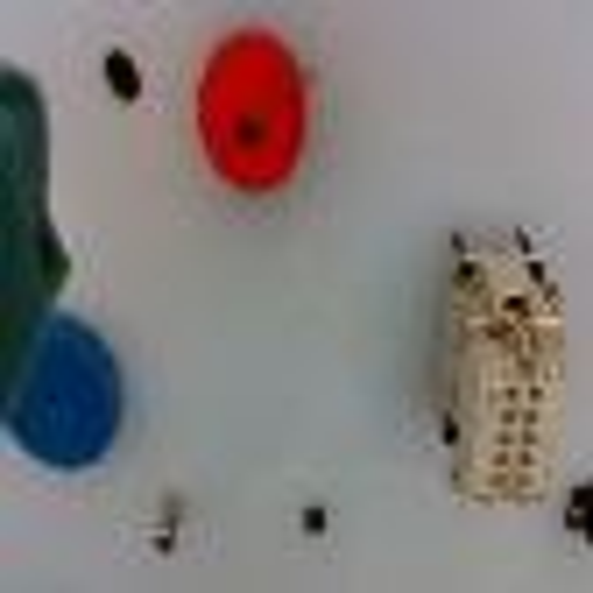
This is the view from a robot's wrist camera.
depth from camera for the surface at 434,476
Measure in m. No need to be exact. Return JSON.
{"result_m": 0.32}
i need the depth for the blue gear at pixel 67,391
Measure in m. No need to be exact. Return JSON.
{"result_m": 0.32}
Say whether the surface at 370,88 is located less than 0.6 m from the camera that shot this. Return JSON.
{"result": true}
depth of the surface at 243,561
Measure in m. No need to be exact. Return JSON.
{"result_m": 0.36}
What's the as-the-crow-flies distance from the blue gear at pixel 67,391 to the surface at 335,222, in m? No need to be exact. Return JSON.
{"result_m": 0.19}
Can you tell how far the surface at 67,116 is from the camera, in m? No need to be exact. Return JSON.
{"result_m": 0.28}
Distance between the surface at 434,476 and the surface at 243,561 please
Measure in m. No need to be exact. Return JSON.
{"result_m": 0.15}
